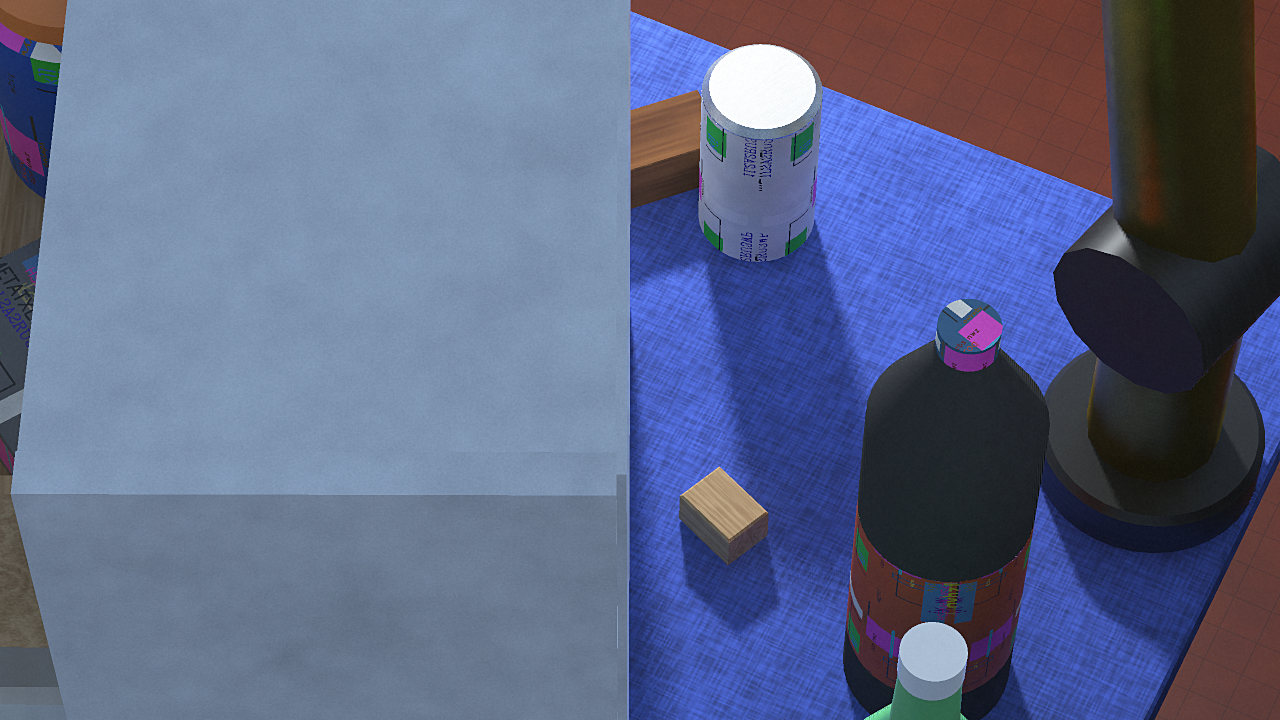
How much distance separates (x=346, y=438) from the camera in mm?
1327

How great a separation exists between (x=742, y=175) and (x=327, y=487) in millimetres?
800

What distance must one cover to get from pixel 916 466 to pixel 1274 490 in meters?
1.11

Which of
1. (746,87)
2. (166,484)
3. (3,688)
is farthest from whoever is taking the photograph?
(746,87)

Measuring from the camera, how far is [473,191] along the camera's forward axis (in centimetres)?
138.8

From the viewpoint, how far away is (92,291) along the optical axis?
136.2 cm

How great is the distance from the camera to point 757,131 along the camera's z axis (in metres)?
2.06

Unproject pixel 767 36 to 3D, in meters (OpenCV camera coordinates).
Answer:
(0.104, -0.263, 3.091)

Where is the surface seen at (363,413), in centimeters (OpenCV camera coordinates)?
(-9.7, 1.9, 133.3)

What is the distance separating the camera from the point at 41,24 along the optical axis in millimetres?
1471

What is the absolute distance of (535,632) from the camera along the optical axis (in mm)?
1391

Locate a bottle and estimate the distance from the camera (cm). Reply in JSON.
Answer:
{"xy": [945, 507], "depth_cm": 180.0}

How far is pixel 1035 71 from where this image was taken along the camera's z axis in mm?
3071

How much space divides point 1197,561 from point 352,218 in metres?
0.79

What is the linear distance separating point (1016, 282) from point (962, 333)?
40.5 centimetres

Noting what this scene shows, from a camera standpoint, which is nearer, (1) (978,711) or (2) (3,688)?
(2) (3,688)

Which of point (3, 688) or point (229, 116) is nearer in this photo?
point (229, 116)

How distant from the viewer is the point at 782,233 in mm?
2131
